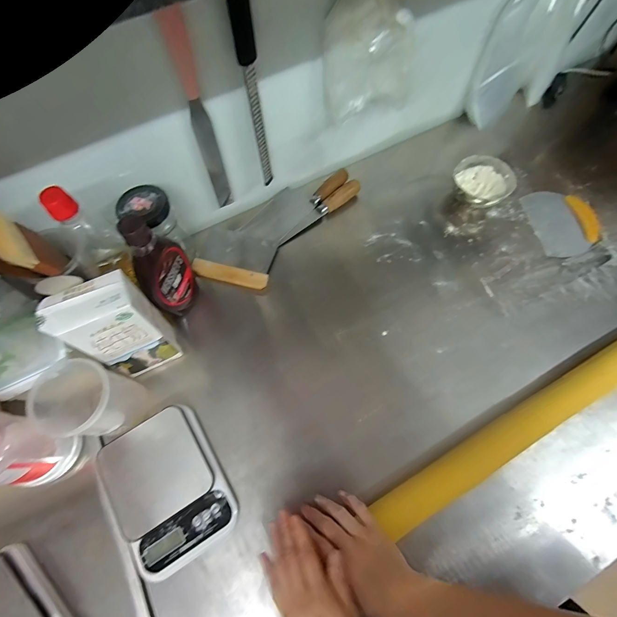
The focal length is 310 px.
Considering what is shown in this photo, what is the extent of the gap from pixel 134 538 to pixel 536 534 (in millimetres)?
561

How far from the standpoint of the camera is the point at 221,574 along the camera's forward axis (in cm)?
41.5

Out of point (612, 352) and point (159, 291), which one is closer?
point (159, 291)

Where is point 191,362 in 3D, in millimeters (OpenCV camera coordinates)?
(-222, 103, 573)

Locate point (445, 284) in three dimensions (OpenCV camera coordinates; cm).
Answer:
(25.3, -4.3, 60.9)

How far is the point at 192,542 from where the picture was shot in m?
0.41

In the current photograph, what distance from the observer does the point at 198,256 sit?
0.63 meters

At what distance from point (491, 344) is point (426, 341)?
105 millimetres

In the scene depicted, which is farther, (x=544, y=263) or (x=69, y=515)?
(x=544, y=263)

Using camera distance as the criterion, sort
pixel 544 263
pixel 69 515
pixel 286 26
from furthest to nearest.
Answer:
pixel 544 263, pixel 286 26, pixel 69 515

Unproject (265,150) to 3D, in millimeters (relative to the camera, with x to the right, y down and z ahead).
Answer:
(-80, -278, 569)

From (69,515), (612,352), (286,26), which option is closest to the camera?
(69,515)

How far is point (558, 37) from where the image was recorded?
2.416 ft

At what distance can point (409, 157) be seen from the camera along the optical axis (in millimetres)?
976

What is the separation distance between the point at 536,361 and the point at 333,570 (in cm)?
45.0

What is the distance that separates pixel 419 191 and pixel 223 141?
497 millimetres

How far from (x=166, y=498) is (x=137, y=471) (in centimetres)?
6.6

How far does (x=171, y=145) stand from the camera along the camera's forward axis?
51.1 centimetres

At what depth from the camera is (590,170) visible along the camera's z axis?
79.6 cm

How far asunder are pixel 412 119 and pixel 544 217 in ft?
1.44

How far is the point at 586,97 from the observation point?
90.3 cm

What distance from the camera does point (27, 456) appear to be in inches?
14.87
